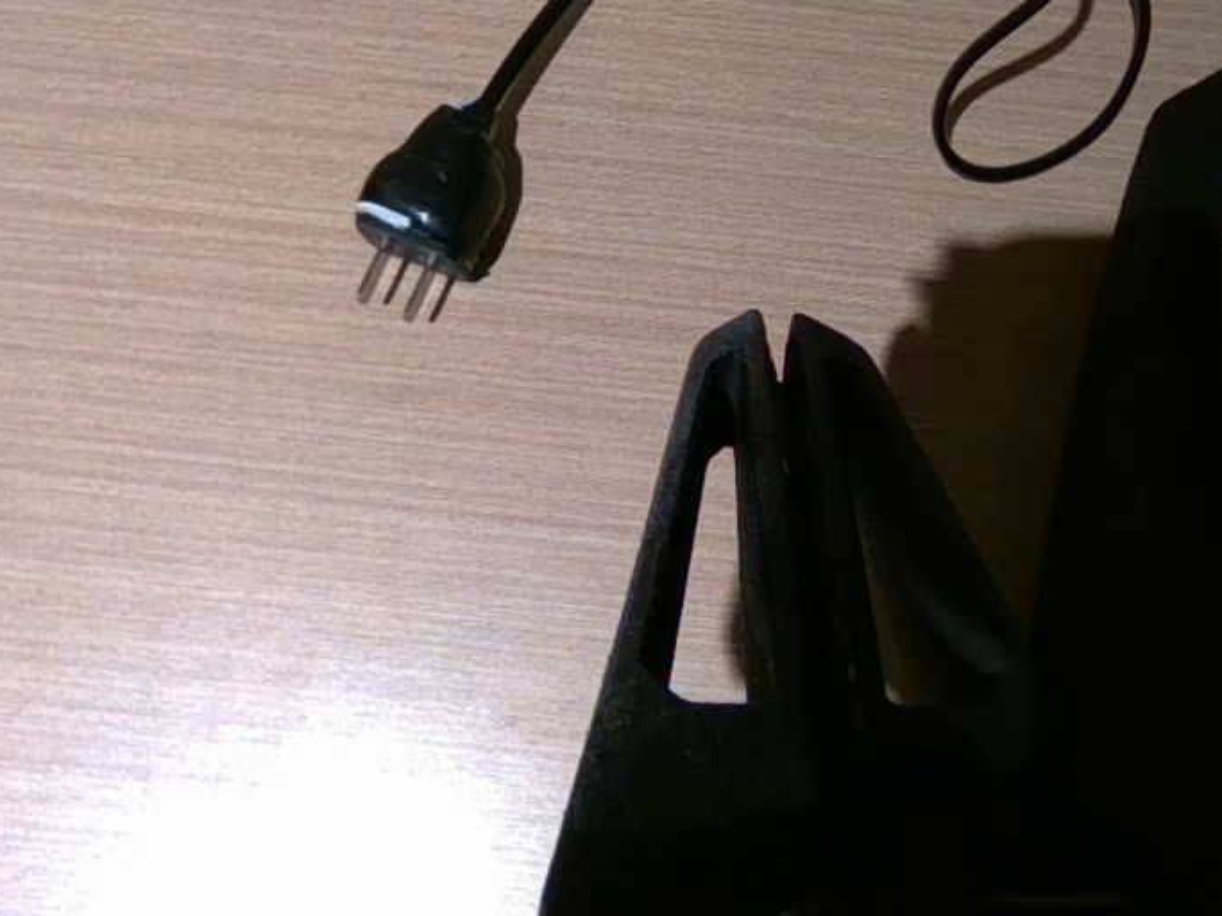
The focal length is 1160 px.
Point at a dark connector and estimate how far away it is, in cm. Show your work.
Position in the image: (433, 195)
Endpoints: (396, 298), (466, 110)
Apparent span = sqrt((466 - 396)^2 + (298 - 110)^2) = 201 px
Actual span ≈ 4.9 cm
Depth = focal length * actual span / apparent span = 1160 * 4.9 / 201 = 28.3 cm
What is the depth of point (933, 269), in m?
0.29
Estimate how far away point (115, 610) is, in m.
0.27
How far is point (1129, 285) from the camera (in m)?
0.27
